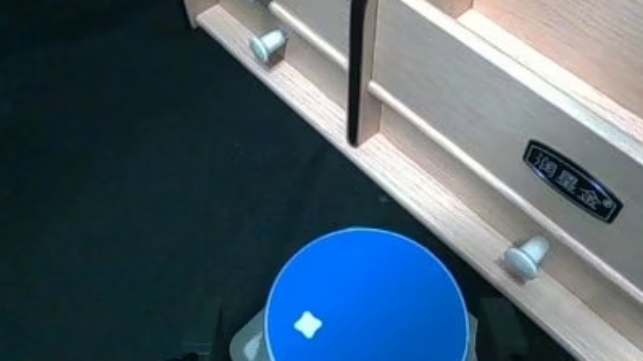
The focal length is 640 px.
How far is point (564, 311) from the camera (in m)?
0.215
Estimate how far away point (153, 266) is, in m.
0.236
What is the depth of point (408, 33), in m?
0.198
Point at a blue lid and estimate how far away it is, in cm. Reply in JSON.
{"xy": [366, 318], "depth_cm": 16.7}
